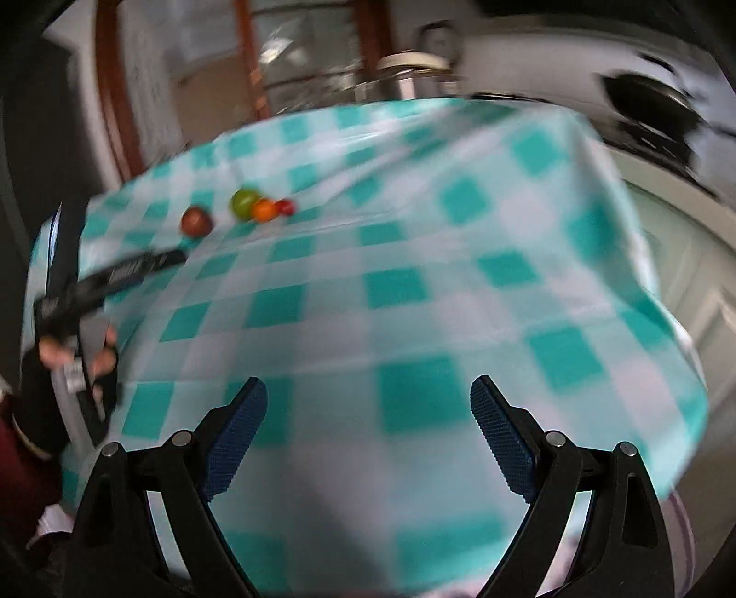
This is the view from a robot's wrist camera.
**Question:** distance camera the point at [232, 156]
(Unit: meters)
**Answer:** 0.466 meters.

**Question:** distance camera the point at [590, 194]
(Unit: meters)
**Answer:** 0.216 meters.

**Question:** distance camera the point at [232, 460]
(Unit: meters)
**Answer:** 0.072 meters.

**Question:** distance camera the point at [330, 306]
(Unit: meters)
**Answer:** 0.256 meters.

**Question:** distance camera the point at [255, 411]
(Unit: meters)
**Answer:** 0.094 meters.

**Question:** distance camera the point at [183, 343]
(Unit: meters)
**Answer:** 0.242 meters.

